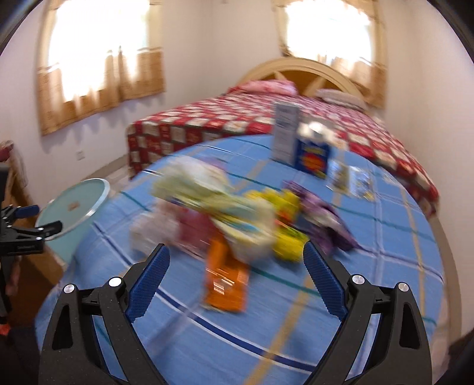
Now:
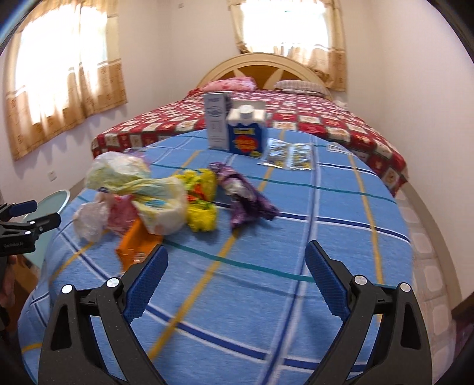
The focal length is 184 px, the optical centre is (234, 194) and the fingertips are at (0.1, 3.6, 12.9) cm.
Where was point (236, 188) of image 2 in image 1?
[328, 221]
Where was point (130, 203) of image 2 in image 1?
[209, 220]
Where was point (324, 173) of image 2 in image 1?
[383, 205]
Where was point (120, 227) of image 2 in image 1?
[192, 246]
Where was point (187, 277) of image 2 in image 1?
[276, 308]
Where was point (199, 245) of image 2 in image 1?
[284, 273]
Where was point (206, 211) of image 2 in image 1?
[296, 239]
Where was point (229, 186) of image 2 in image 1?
[320, 216]
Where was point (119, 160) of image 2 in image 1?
[197, 169]
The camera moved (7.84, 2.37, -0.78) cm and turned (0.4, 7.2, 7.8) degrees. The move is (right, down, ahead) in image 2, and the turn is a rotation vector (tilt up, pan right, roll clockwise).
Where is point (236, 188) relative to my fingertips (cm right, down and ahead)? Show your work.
In image 1: (328, 221)
Lens distortion: too large to triangulate
Depth by eye ≈ 19.7 cm
Right of the camera = (x - centre x) × depth / focal length = (236 - 234) × 19.7 / 184 = 0.2 cm
Down from the camera = (y - centre y) × depth / focal length = (188 - 194) × 19.7 / 184 = -0.6 cm
From the fingertips = (right, down, depth) - fingertips = (0.2, -0.6, 19.7) - (0.1, 3.6, 12.9) = (0.1, -4.2, 6.8) cm
Between the fingers? no
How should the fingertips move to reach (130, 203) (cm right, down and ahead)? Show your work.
In image 1: (209, 220)
Lens distortion: too large to triangulate
Depth by eye ≈ 19.8 cm
Right of the camera ≈ -12.7 cm
Down from the camera ≈ 1.1 cm
From the fingertips = (right, down, depth) - fingertips = (-12.7, 1.1, 19.8) - (0.1, 3.6, 12.9) = (-12.8, -2.5, 6.9) cm
Between the fingers? no
